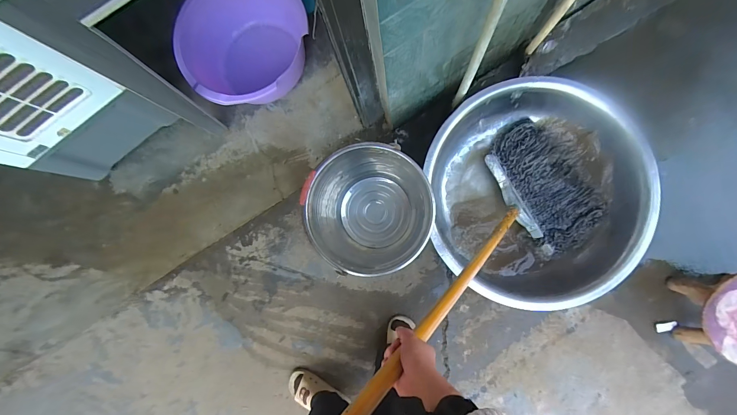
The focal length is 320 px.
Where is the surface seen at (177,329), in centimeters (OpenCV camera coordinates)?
(-65.3, 41.5, 109.6)

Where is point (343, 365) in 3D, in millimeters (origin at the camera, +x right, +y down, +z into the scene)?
(-85, 527, 1073)

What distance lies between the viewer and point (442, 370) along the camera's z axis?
3.412 feet

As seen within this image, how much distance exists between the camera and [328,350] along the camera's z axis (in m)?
1.08

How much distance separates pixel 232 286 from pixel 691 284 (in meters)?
1.48

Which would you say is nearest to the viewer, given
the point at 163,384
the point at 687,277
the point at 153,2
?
the point at 153,2

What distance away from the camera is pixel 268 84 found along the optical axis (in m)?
1.11

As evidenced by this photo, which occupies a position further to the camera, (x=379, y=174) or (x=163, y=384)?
(x=163, y=384)

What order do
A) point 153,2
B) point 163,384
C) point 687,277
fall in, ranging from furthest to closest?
point 163,384
point 687,277
point 153,2

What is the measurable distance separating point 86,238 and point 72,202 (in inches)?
5.20

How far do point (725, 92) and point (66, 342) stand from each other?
8.083 feet

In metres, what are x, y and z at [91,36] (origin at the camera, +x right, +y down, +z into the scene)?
(-0.544, -0.336, 0.630)

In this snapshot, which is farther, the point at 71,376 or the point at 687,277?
the point at 71,376

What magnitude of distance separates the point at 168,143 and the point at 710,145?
1854 mm

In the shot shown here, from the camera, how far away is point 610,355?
1.03 metres

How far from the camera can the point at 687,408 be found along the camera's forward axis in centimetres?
106.8

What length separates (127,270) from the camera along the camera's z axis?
1129 mm

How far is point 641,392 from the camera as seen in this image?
40.67 inches

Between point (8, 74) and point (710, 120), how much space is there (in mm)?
1931

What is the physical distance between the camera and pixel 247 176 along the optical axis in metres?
1.13

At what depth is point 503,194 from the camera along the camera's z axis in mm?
999

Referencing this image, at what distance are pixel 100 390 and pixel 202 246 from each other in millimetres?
600

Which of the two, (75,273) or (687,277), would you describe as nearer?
(687,277)
